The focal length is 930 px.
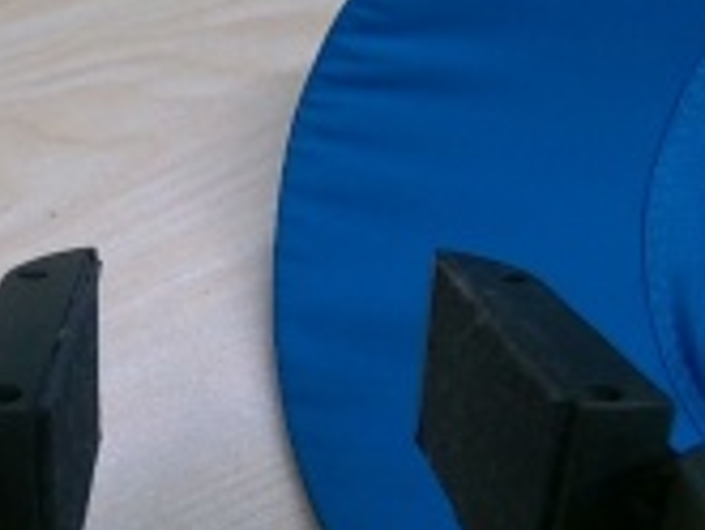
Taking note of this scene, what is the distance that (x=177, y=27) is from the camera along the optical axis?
0.702 feet

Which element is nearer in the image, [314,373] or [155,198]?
[314,373]

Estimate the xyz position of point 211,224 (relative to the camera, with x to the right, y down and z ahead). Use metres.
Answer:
(-0.028, -0.008, 0.184)

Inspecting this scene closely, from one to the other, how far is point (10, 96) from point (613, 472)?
0.159 meters

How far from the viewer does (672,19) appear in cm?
18.9

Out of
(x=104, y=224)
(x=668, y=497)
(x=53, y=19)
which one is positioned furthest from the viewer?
(x=53, y=19)

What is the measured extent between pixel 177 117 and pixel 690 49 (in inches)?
3.98

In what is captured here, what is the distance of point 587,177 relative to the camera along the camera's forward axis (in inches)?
7.27

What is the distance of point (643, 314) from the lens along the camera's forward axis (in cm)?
17.8

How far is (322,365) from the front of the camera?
16.6 centimetres

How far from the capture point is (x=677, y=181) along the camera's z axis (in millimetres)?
187

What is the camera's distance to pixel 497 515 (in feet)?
0.304

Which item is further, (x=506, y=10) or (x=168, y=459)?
(x=506, y=10)

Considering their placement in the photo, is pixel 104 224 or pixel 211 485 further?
pixel 104 224

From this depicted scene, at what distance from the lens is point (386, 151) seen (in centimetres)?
18.1

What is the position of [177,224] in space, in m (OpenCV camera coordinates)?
(-0.035, -0.008, 0.183)

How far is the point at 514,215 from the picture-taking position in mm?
182

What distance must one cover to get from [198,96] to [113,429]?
0.081m

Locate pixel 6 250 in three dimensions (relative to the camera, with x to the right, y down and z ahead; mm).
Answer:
(-67, -3, 173)

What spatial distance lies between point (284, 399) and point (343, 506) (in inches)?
0.85

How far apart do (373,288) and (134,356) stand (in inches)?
1.79

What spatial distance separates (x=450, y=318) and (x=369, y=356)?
0.063 metres

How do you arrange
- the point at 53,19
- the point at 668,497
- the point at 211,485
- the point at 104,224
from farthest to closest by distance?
the point at 53,19 > the point at 104,224 > the point at 211,485 > the point at 668,497
